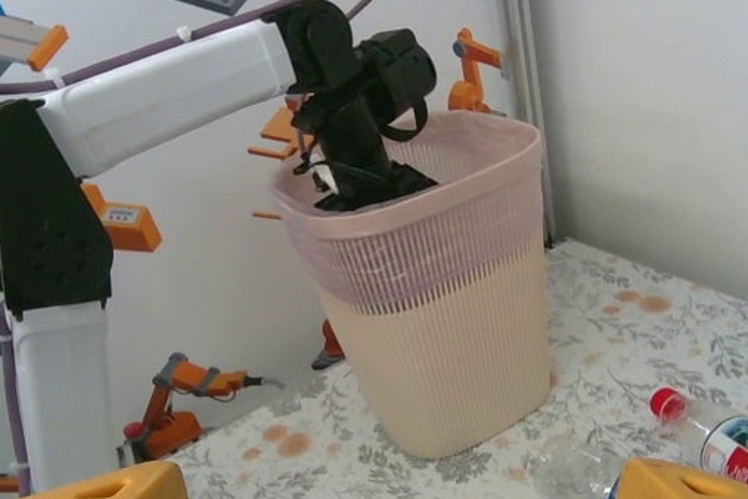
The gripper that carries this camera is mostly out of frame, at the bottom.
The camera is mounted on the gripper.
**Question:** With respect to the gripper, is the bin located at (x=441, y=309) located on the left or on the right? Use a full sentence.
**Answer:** Aligning the TCP with the bin located at (x=441, y=309) requires a shift to the right.

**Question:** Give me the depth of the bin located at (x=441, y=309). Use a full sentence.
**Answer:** The camera is separated from the bin located at (x=441, y=309) by 51.3 cm.

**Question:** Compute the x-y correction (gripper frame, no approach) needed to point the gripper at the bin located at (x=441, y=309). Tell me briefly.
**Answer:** Go 3.8 cm right and 17.9 cm down.

